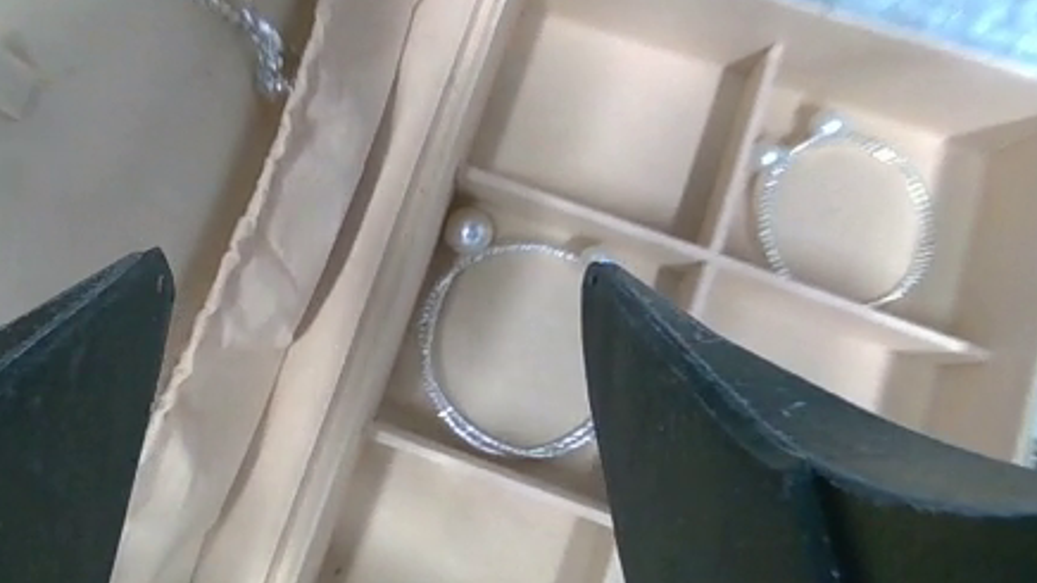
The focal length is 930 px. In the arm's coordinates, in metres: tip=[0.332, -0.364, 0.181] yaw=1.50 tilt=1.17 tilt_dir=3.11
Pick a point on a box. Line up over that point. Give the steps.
Box: at (27, 117)
Where the gripper would land: (434, 361)
Offset right in the image ≈ -0.057 m
Offset up in the image ≈ 0.026 m
Image right, in the arm's axes = (cos(yaw), sin(yaw)) = (cos(1.50), sin(1.50)) = (0.071, 0.997)
Image up, in the arm's axes = (-sin(yaw), cos(yaw)) = (-0.997, 0.071)
Move = offset right × image right + offset up × image up = -0.057 × (0.071, 0.997) + 0.026 × (-0.997, 0.071) = (-0.030, -0.055) m
Goal = tip + move = (0.332, -0.364) + (-0.030, -0.055) = (0.302, -0.419) m
Length of the move = √((-0.030)² + (-0.055)²) = 0.063 m
Already lined up (within 0.02 m)? 0.063 ≥ 0.02, so no
